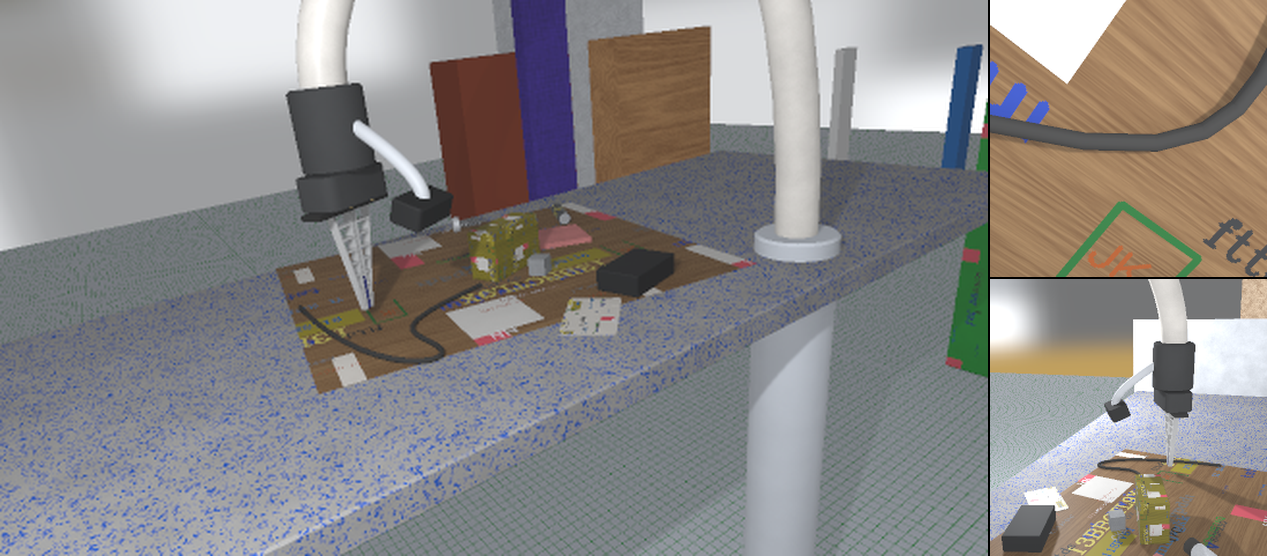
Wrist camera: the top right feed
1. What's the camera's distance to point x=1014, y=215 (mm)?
134
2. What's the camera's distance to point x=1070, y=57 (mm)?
116
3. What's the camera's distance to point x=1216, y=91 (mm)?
110
